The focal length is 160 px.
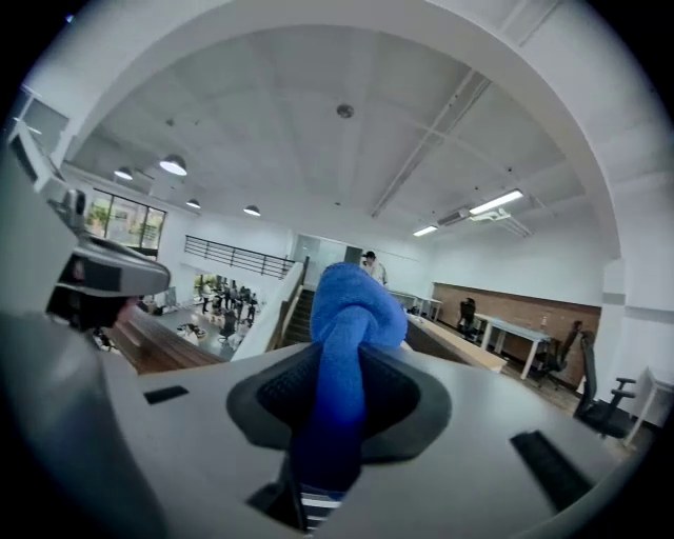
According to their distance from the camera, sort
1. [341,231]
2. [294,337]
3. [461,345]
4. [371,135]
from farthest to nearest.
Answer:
[341,231], [294,337], [371,135], [461,345]

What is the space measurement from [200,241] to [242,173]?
411.7 centimetres

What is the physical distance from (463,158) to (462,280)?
3808 millimetres

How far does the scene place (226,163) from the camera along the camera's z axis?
3.983 m

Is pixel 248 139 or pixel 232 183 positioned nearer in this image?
pixel 248 139

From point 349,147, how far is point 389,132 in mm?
976

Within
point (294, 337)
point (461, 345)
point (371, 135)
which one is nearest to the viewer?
point (461, 345)

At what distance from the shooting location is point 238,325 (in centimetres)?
533.1

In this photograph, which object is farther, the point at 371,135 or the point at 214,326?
the point at 214,326

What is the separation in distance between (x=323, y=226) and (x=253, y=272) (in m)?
3.485

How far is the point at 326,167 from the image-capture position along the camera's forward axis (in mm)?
3874

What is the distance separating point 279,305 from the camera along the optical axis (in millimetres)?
3947

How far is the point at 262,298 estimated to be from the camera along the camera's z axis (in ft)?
22.459

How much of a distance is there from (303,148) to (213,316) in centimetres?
780.9

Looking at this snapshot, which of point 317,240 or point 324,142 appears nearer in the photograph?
point 324,142

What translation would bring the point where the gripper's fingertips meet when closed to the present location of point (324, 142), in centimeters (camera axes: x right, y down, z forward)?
(-29.2, -267.5, 282.0)

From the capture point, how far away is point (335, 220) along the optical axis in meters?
6.221

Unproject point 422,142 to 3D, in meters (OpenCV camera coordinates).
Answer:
(1.345, -1.944, 1.992)

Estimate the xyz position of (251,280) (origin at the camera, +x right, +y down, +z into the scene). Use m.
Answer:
(-3.635, 0.691, 6.070)

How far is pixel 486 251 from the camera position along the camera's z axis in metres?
3.587

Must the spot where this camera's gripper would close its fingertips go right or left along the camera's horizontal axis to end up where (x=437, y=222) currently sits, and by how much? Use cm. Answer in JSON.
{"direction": "right", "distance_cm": 263.6}

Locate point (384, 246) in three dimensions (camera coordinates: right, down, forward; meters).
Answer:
(1.884, -0.699, 6.299)

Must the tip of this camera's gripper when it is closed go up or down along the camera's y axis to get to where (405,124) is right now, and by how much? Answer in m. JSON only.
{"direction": "up", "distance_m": 2.329}

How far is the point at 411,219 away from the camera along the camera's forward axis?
17.991 feet

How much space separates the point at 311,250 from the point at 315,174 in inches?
167.06

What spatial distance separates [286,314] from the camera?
4.568 metres

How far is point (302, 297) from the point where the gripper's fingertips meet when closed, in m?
5.882
